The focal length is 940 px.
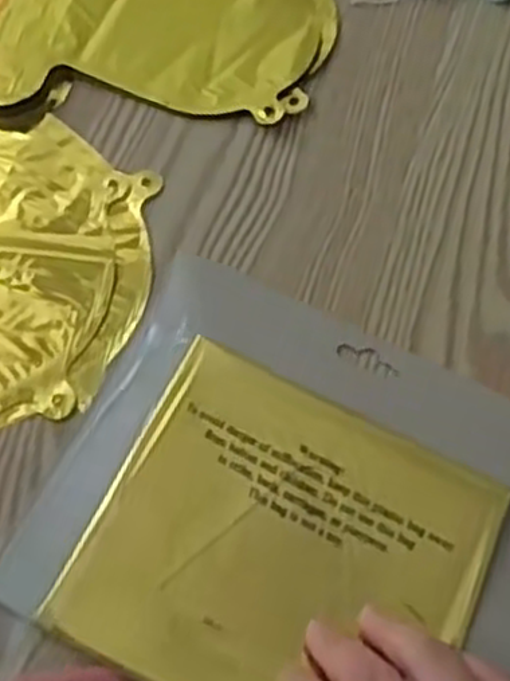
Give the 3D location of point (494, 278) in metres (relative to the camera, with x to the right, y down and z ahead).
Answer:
(0.108, -0.029, 0.434)

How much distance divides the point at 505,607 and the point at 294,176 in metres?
0.203

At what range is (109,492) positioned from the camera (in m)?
0.397

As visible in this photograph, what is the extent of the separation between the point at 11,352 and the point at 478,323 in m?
0.206

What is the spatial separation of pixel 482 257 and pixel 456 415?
0.076 metres

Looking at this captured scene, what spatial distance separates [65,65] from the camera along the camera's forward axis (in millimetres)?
469

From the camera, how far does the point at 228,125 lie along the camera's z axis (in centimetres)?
46.3

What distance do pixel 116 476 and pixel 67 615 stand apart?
2.11 inches

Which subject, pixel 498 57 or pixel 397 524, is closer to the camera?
pixel 397 524

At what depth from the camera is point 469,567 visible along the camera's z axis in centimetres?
38.5

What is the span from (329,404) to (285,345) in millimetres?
32

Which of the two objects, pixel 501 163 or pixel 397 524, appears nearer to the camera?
pixel 397 524

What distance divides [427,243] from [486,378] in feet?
0.218

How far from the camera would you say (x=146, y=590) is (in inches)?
15.05

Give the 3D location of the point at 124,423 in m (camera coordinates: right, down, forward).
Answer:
(-0.055, 0.033, 0.406)

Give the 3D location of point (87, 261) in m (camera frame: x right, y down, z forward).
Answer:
(-0.078, -0.037, 0.436)

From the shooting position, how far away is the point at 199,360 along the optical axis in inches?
16.28

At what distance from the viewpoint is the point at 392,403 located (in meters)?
0.412

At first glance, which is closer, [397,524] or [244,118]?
[397,524]

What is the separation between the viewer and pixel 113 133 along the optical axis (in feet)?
1.521

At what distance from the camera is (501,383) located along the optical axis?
0.415 meters
